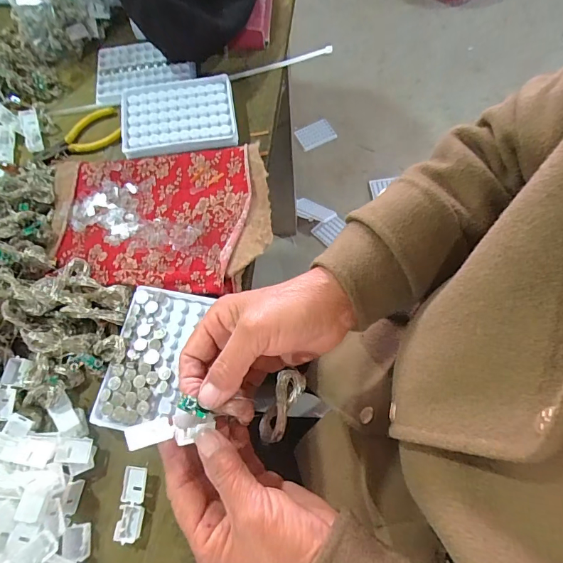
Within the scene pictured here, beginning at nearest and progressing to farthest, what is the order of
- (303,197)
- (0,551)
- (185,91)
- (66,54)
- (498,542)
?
(498,542), (0,551), (185,91), (66,54), (303,197)

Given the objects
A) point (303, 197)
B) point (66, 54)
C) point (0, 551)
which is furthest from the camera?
point (303, 197)

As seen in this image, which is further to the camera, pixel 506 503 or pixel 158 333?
pixel 158 333

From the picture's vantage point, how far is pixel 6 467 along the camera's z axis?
1.052 ft

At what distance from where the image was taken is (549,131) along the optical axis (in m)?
0.24

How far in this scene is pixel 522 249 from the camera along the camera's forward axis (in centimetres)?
19.2

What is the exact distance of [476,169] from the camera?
28.8 centimetres

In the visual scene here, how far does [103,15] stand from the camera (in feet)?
1.68

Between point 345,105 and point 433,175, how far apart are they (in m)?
1.22

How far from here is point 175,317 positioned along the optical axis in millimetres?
374

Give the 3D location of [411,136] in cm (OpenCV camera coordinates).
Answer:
(43.5, -48.5, 132.6)

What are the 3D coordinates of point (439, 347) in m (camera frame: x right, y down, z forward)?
(0.091, 0.038, 0.229)

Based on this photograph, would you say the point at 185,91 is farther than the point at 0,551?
Yes

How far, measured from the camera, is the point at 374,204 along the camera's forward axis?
0.966ft

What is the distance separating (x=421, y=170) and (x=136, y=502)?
1.169 ft

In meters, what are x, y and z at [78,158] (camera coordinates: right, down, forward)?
(-0.238, -0.145, 0.464)

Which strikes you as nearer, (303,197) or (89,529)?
(89,529)

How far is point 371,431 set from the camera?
13.85 inches

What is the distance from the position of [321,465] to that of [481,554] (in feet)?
0.92

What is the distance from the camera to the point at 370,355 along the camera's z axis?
393 mm

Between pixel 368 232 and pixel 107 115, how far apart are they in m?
0.39

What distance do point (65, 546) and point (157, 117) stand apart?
422mm

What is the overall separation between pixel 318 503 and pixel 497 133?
0.29 meters
